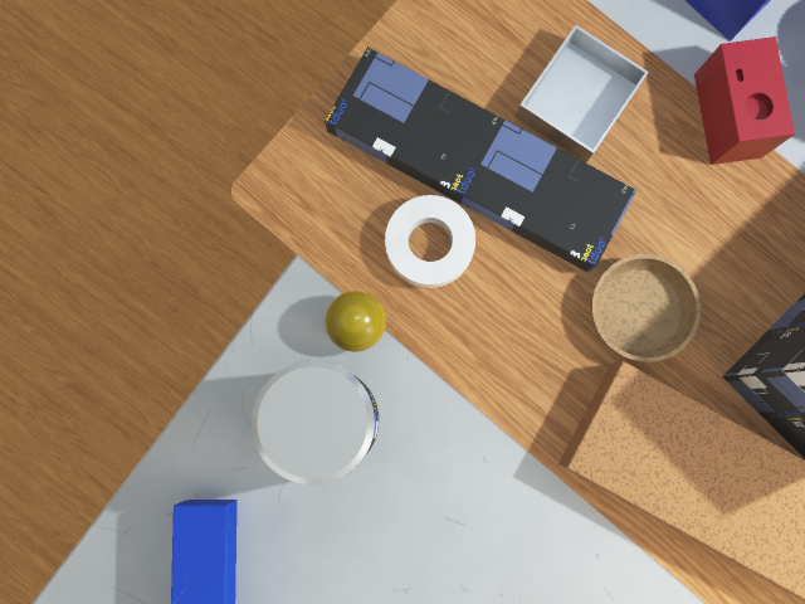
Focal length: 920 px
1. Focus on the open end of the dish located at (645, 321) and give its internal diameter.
7.0 cm
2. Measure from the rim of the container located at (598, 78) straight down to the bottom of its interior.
2.6 cm
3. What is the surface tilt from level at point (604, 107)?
0°
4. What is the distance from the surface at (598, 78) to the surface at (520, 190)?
11.3 cm
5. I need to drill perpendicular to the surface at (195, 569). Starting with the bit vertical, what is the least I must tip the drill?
0°
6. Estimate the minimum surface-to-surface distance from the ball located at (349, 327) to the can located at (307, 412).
1.3 cm
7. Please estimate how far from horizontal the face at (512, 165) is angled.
0°
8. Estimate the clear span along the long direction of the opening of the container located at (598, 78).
6.9 cm
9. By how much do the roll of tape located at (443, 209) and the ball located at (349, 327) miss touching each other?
2.5 cm
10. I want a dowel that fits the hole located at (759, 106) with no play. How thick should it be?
1.9 cm
